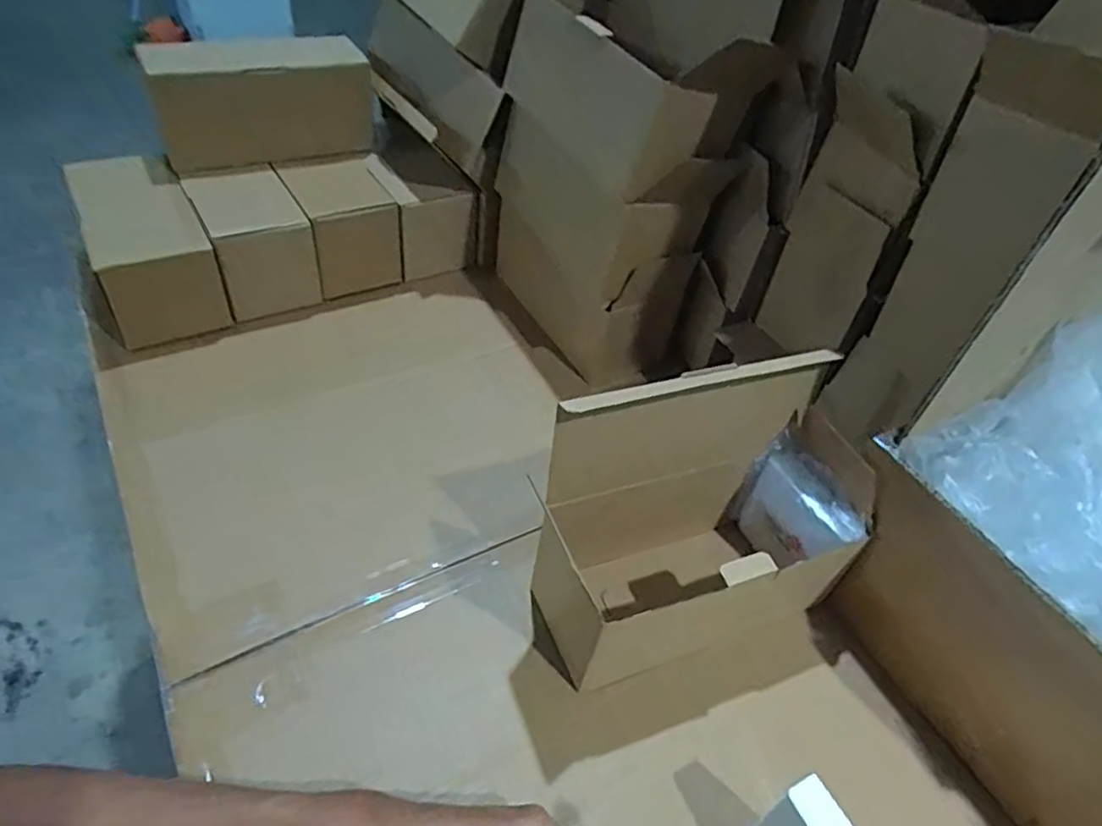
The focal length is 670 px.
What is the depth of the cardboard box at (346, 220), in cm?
75.1
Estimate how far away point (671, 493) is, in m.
0.41
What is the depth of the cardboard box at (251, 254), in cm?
70.1
